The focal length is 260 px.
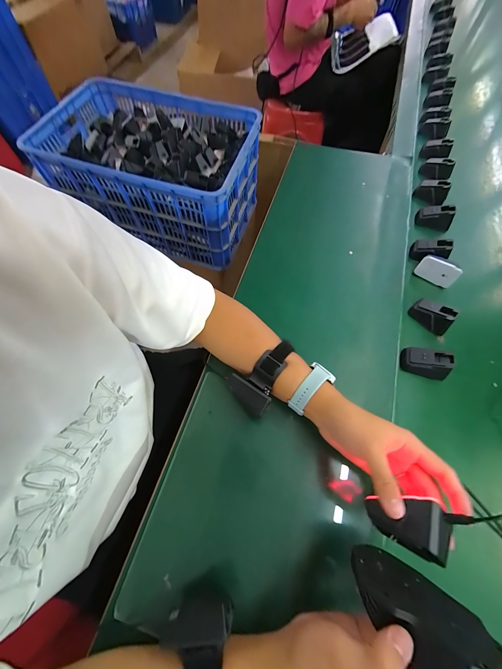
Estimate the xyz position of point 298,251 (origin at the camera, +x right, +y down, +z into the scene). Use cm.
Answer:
(10.6, -18.3, 57.3)

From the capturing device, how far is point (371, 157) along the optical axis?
650 mm

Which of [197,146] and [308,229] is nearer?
[308,229]

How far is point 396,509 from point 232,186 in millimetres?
770

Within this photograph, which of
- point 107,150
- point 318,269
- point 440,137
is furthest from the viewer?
point 107,150

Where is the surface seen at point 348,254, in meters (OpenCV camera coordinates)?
(0.198, -0.163, 0.526)

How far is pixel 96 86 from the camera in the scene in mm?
876

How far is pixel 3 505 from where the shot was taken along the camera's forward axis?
227 mm

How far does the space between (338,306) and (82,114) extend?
105.8 cm

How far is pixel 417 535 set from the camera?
0.222 meters

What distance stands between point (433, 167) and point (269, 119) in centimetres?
103.4

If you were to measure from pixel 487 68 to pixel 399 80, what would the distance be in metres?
1.179

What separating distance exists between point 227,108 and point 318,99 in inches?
25.79

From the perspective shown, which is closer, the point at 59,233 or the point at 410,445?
the point at 59,233

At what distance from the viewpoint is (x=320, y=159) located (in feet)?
2.137

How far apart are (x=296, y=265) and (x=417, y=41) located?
4.104ft

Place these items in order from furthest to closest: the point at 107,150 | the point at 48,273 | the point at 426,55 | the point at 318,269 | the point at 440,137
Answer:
the point at 426,55 > the point at 107,150 > the point at 440,137 > the point at 318,269 > the point at 48,273

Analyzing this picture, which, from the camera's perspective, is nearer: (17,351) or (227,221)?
(17,351)

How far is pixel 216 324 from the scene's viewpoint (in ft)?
1.243

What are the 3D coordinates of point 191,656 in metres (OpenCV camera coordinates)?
(-0.055, 0.297, 0.238)

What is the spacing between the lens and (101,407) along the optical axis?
30.6 centimetres

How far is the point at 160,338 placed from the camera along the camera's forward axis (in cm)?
32.4

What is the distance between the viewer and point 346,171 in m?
0.635
